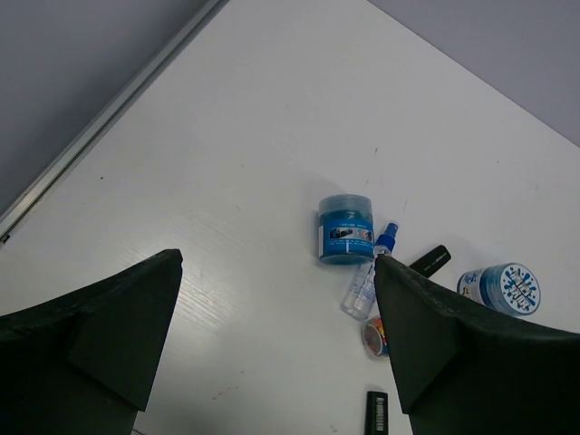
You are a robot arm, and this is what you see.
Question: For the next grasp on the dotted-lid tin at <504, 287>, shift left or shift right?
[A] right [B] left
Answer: [A] right

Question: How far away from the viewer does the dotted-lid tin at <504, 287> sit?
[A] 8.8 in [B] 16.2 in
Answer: [B] 16.2 in

